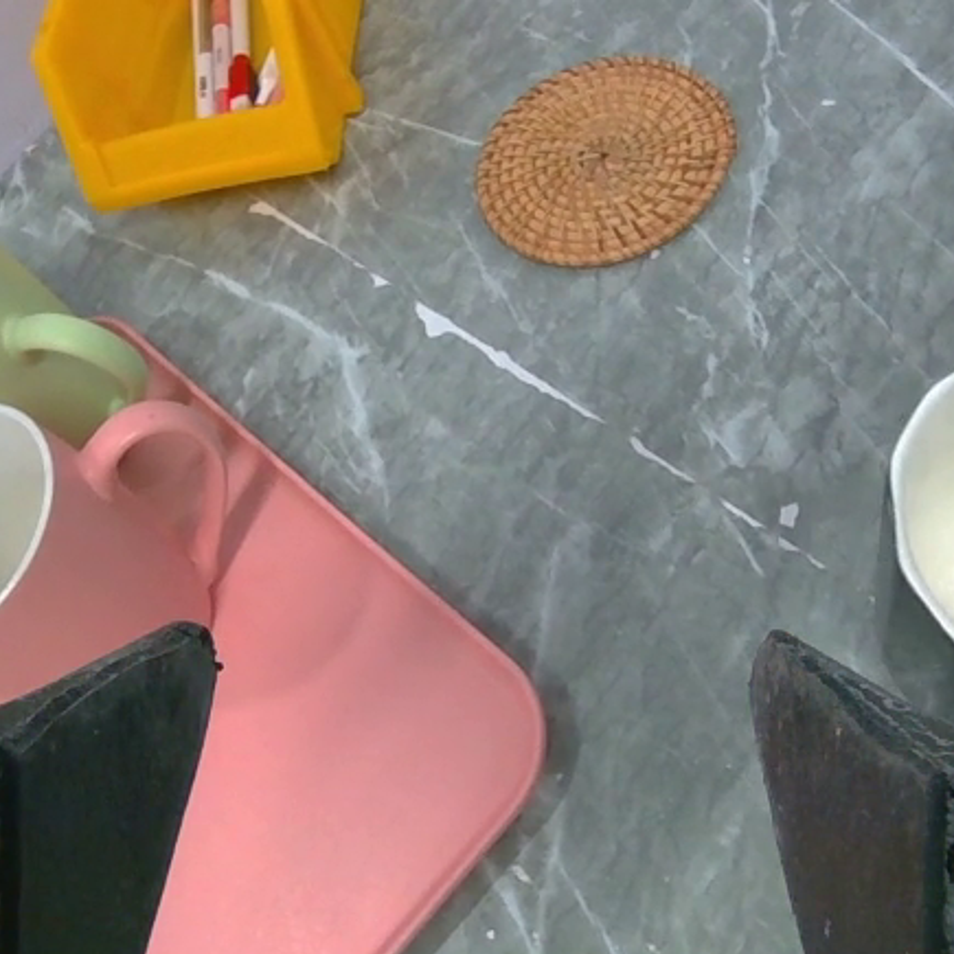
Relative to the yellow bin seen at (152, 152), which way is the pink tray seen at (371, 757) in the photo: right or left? right
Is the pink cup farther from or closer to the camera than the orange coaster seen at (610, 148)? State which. closer
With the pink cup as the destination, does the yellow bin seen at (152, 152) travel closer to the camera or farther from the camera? closer
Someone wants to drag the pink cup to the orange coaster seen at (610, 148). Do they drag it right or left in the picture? right
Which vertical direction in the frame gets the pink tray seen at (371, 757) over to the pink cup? up
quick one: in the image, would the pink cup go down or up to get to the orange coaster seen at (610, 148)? up
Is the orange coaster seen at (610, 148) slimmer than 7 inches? yes
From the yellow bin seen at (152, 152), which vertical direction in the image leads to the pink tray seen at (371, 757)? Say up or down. down
